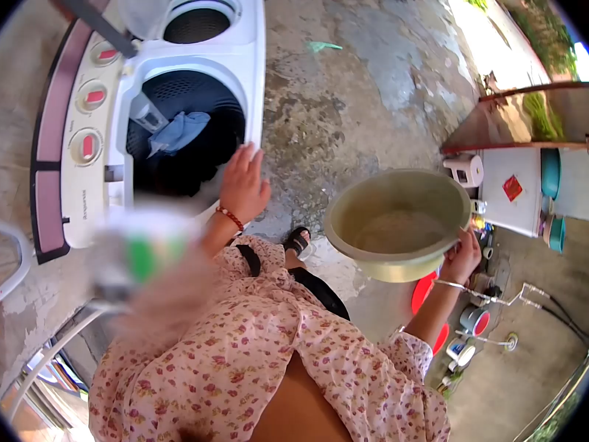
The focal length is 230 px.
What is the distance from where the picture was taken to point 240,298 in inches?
10.73

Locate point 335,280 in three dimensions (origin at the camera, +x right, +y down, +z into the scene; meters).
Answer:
(0.300, 0.425, 1.581)

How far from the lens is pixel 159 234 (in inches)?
14.48

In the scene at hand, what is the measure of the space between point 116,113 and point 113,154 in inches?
3.85

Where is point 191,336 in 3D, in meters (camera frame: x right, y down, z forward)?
(-0.106, 0.121, 0.197)

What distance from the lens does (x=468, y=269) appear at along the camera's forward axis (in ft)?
1.020

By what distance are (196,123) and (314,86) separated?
2.943 feet

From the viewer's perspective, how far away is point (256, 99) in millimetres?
446

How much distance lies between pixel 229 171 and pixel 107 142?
0.294m

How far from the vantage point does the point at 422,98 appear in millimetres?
1566

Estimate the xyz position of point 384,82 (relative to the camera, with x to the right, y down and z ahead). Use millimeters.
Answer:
(724, -1095, 1456)

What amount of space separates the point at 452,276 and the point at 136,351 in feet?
1.582

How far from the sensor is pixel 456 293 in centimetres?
30.9

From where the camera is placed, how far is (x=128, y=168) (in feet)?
1.311

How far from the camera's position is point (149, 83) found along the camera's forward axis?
441mm

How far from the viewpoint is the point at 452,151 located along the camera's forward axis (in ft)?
5.506

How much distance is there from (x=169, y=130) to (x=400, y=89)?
1700mm

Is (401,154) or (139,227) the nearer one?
(139,227)

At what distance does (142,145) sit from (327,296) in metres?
0.797
